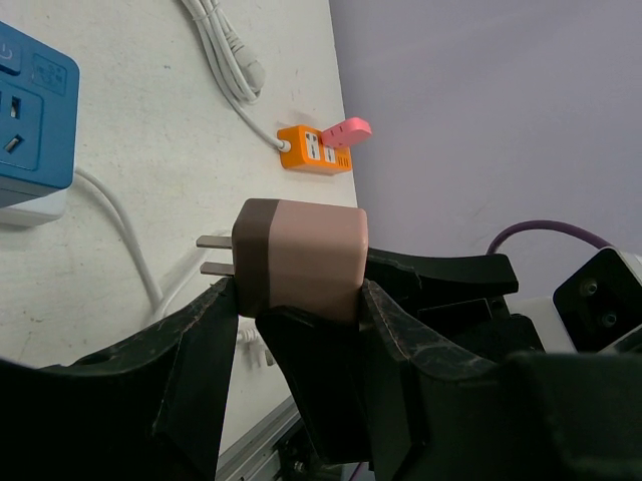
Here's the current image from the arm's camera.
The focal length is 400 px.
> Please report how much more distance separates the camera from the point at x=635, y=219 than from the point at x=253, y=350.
6 inches.
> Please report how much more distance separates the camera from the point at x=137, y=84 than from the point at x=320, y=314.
6 inches.
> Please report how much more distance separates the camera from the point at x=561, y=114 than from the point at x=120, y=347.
20 inches.
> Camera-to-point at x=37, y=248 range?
9 inches.
